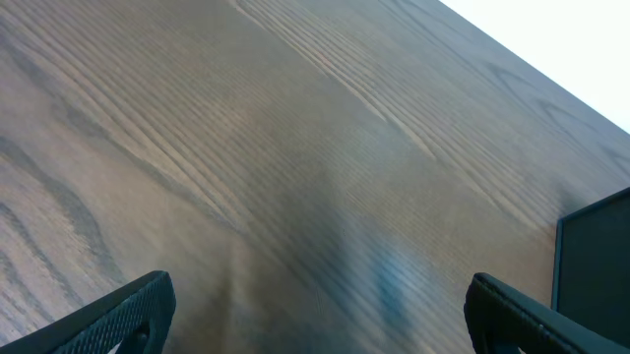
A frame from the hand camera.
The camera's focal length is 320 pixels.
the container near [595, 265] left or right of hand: Right
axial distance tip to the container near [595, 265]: 127 millimetres
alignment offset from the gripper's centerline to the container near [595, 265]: 223 millimetres to the right, then 104 millimetres down
